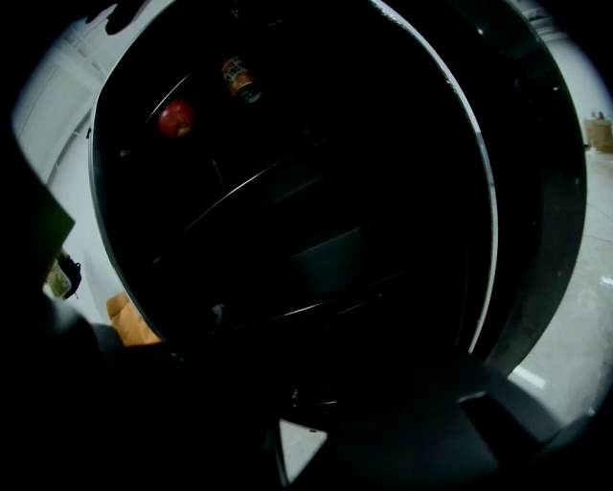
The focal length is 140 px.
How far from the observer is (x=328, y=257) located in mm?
386

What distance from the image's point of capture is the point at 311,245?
375 millimetres

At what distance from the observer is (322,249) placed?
0.378 metres

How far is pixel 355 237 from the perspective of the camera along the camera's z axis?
0.358m

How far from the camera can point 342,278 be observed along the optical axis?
40.9 centimetres

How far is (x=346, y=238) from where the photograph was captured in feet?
1.185

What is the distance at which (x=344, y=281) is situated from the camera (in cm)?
41.2

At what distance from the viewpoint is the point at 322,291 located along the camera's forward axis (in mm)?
428
